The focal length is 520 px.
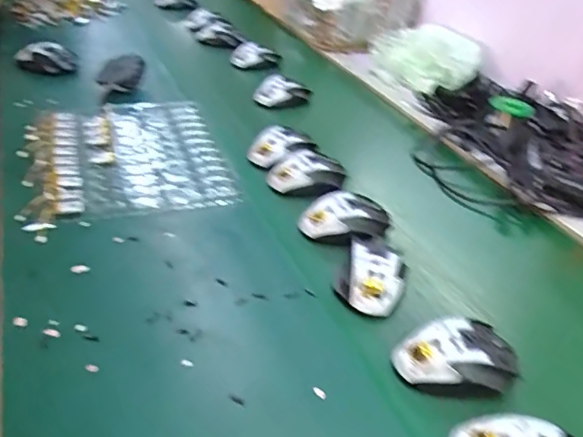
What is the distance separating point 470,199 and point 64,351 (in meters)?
0.587

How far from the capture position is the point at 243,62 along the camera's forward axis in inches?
43.51

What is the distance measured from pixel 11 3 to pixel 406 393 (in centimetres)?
124.6

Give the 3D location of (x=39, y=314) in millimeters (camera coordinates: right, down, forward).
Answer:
(-238, 91, 492)

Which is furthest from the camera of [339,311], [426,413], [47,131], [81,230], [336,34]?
[336,34]

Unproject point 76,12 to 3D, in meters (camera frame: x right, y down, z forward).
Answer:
(-0.523, -0.500, 1.261)

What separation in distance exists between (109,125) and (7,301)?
15.53 inches

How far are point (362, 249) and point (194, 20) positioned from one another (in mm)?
968

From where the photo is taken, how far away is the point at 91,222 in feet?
2.021

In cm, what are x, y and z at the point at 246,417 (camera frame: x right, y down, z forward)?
(-3.8, 16.8, 43.8)

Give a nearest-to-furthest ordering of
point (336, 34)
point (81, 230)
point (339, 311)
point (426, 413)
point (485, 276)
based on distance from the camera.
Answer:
point (426, 413) → point (339, 311) → point (81, 230) → point (485, 276) → point (336, 34)

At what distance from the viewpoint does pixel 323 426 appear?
441mm

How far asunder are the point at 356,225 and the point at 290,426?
0.893 feet

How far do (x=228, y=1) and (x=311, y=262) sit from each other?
140.9cm

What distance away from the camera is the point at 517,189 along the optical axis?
76.4 centimetres

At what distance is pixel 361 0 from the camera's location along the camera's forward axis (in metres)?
1.237

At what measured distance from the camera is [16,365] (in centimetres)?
44.8

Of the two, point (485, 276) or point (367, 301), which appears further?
point (485, 276)

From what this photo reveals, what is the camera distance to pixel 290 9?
4.426 ft

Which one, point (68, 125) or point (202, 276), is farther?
point (68, 125)

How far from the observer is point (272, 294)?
54.6cm

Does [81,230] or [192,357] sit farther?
[81,230]

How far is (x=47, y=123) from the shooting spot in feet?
2.554
